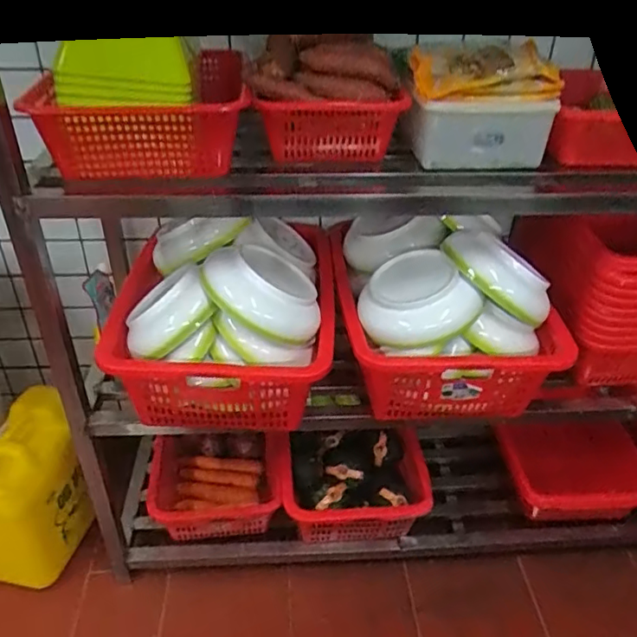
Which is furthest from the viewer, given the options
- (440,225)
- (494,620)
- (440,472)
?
(440,472)

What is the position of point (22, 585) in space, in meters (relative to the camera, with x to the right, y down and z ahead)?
(-0.738, 0.667, 1.446)

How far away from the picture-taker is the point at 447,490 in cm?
157.3

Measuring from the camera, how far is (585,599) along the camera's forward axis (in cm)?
138.3

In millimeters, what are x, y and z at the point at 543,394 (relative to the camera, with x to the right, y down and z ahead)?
(474, 160, 1222)

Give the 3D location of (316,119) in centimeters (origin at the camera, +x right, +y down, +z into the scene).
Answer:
(-0.3, -30.8, 89.9)

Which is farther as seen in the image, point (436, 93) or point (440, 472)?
point (440, 472)

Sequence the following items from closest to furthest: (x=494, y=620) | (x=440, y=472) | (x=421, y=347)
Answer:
1. (x=421, y=347)
2. (x=494, y=620)
3. (x=440, y=472)

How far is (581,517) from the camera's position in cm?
144.4

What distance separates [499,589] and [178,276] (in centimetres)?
108.6

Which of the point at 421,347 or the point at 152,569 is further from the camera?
the point at 152,569

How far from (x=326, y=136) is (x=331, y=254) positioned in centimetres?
36.5

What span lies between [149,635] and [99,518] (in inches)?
12.33

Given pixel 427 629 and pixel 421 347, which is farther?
pixel 427 629

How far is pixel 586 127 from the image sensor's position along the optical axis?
0.961 m

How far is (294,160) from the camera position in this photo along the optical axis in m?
0.993

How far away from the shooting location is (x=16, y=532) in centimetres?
135.5

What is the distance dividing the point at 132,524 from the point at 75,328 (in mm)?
597

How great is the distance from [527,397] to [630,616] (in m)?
0.680

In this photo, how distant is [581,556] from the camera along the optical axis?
4.741 feet

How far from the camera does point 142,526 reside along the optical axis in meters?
1.501

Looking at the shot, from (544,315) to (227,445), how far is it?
3.108ft

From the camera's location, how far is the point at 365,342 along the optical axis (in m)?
1.136
